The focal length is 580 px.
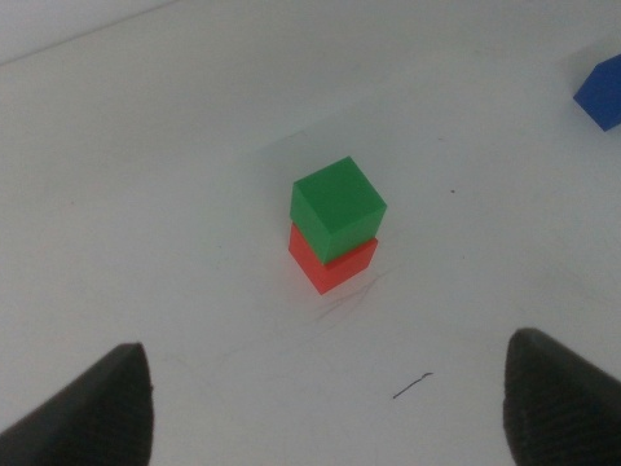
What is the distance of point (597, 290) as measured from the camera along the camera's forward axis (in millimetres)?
507

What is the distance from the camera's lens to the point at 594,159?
22.70 inches

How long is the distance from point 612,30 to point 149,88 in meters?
0.523

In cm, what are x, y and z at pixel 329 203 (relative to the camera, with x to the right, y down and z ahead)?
(1.3, -2.0, 40.9)

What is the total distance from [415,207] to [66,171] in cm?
32.2

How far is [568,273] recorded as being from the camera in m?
0.514

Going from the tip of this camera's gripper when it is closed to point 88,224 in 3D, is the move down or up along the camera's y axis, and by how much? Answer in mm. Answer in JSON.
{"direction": "up", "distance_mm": 37}

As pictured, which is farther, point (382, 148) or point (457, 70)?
point (457, 70)

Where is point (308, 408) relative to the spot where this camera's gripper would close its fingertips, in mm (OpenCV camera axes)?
(-7, 105, 328)

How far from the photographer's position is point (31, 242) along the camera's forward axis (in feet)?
1.653

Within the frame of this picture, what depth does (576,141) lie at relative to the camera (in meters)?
0.587

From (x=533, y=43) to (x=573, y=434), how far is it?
25.61 inches

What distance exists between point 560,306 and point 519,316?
0.128 feet

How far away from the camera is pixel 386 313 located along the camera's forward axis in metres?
0.488

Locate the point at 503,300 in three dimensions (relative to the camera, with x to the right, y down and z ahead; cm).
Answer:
(16.5, 5.8, 49.8)

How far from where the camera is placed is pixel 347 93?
60.8 cm

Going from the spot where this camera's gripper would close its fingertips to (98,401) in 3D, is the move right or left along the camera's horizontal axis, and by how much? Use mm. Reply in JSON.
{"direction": "left", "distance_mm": 39}

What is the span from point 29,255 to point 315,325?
0.247 metres

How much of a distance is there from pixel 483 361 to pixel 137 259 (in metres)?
0.300

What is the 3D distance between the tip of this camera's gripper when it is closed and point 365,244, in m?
0.337

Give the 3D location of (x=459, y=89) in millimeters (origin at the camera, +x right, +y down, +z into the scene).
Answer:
(158, -151, 616)

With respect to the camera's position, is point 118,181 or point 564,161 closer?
point 118,181

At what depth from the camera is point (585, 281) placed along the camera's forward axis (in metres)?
0.511

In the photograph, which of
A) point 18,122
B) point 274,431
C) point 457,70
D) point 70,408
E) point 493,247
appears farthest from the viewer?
point 457,70

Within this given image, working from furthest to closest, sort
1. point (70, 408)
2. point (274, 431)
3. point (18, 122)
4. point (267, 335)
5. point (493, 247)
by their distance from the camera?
point (18, 122) → point (493, 247) → point (267, 335) → point (274, 431) → point (70, 408)

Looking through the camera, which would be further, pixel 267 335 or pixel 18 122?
pixel 18 122

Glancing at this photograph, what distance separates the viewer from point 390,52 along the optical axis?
63.9 centimetres
